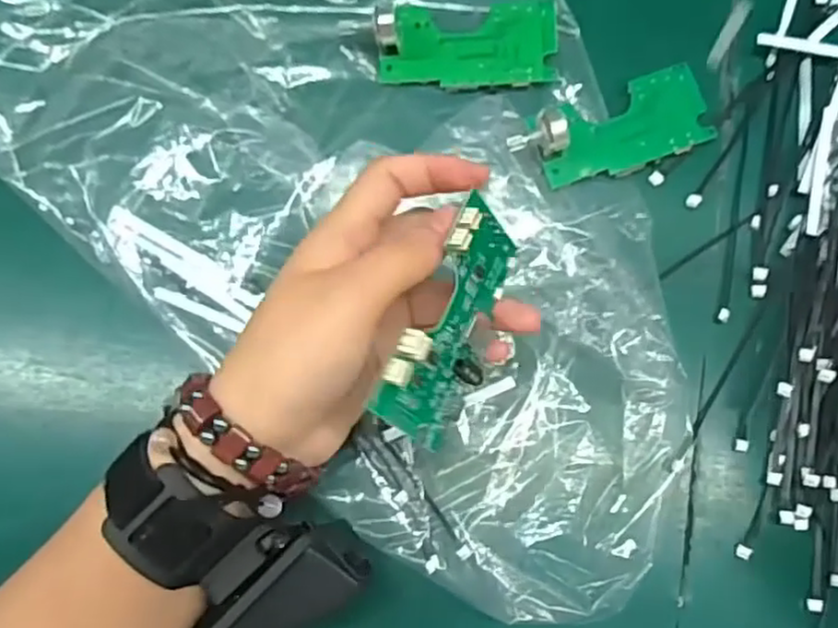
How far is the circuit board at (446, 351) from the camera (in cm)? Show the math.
Edges: (488, 206), (384, 428)
True span ~ 8.6 cm
Span in the image = sqrt((488 - 384)**2 + (428 - 206)**2) = 245 px
Focal length ~ 690 px
Distance from the camera = focal length * true span / span in the image = 690 * 8.6 / 245 = 24.2 cm
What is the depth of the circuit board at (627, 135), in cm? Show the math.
Edges: (512, 151), (698, 85)
True span ~ 9.2 cm
Span in the image = sqrt((698 - 512)**2 + (151 - 85)**2) = 197 px
Distance from the camera = focal length * true span / span in the image = 690 * 9.2 / 197 = 32.2 cm
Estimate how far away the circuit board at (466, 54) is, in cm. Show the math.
Edges: (377, 47), (558, 43)
True span ~ 8.5 cm
Span in the image = sqrt((558 - 377)**2 + (47 - 43)**2) = 181 px
Distance from the camera = focal length * true span / span in the image = 690 * 8.5 / 181 = 32.4 cm
